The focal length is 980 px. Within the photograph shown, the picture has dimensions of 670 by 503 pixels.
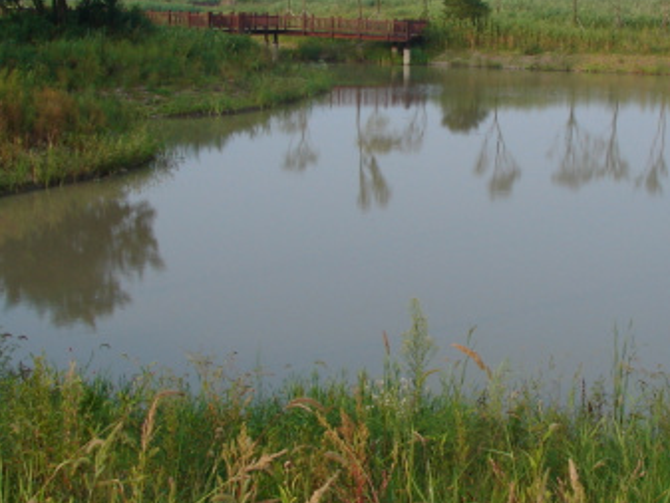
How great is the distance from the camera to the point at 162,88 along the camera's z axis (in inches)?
676

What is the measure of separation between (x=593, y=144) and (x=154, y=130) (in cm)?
631

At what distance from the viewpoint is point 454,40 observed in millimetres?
28833

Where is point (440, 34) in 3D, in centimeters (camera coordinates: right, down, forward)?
(316, -653, 2893)

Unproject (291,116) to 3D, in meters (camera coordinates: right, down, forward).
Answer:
(-0.73, -2.31, 16.71)

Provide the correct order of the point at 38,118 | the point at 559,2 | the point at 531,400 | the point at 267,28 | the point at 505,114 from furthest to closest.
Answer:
1. the point at 559,2
2. the point at 267,28
3. the point at 505,114
4. the point at 38,118
5. the point at 531,400

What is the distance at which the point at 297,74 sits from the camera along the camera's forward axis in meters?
21.1

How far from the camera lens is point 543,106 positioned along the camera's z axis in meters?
18.3

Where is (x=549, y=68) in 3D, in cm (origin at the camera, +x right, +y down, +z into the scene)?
(595, -508, 2645)

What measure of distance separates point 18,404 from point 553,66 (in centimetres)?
2502

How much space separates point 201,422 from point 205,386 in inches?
14.1

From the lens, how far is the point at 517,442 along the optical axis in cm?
351

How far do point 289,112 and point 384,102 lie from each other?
2530 mm

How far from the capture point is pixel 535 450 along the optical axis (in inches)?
117

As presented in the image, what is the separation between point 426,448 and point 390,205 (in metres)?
6.37

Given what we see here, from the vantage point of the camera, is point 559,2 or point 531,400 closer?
point 531,400

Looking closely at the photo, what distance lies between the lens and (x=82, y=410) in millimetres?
3741

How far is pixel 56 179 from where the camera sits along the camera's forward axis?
399 inches

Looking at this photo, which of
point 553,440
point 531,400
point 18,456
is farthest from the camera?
point 531,400

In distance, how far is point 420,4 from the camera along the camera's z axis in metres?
43.5

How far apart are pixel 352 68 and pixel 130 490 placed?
2421cm

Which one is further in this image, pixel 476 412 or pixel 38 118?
pixel 38 118

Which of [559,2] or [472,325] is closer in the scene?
[472,325]
